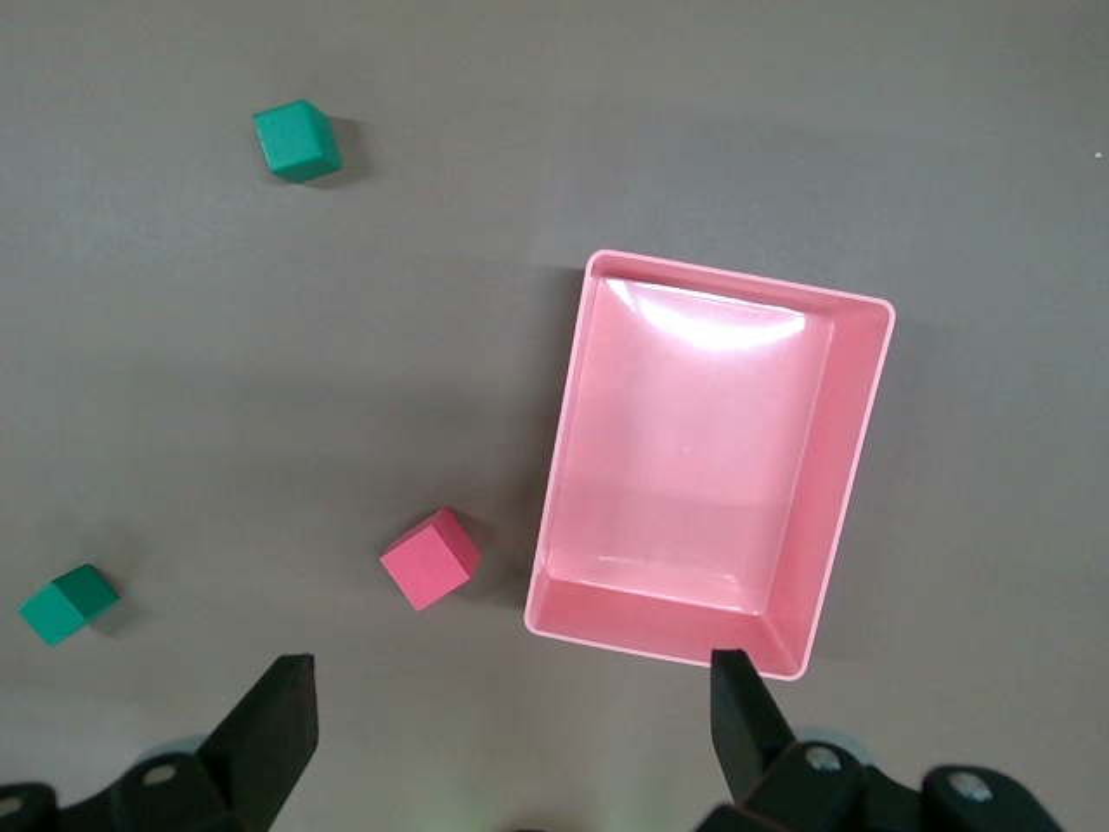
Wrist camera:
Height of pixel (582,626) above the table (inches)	3.0
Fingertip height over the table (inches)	18.6
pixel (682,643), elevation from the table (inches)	2.8
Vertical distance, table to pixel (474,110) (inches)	0.0
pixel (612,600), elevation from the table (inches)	0.8
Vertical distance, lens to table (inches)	24.6
